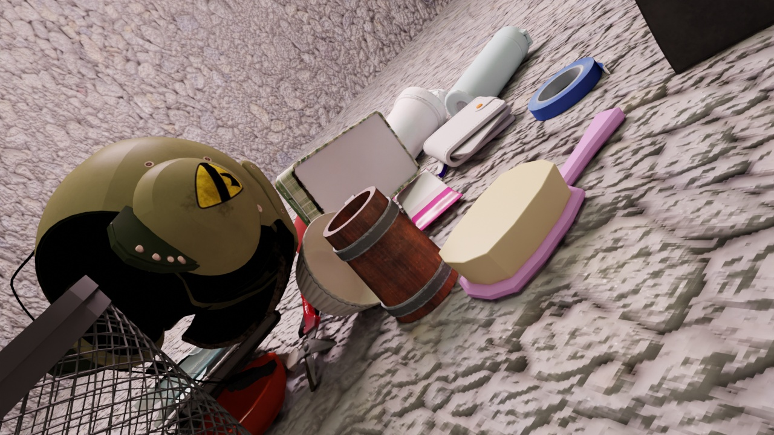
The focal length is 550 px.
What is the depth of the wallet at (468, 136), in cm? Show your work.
Edge pixels: (435, 158), (504, 101)
Physical size parallel to the image plane: about 12.2 cm
Size in pixels = sqrt((504 - 435)^2 + (158 - 101)^2) = 89 px
Depth = focal length * physical size / size in pixels = 550 * 12.2 / 89 = 75.4 cm
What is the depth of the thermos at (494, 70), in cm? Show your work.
Edge pixels: (521, 28), (451, 116)
Physical size parallel to the image plane: about 18.2 cm
Size in pixels = sqrt((521 - 451)^2 + (116 - 28)^2) = 112 px
Depth = focal length * physical size / size in pixels = 550 * 18.2 / 112 = 89.4 cm
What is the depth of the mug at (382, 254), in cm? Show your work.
Edge pixels: (345, 203), (437, 306)
Physical size parallel to the image plane: about 13.4 cm
Size in pixels = sqrt((437 - 345)^2 + (306 - 203)^2) = 138 px
Depth = focal length * physical size / size in pixels = 550 * 13.4 / 138 = 53.4 cm
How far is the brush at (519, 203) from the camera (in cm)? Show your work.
Edge pixels: (618, 107), (467, 295)
Physical size parallel to the image plane: about 21.0 cm
Size in pixels = sqrt((618 - 467)^2 + (295 - 107)^2) = 241 px
Depth = focal length * physical size / size in pixels = 550 * 21.0 / 241 = 47.9 cm
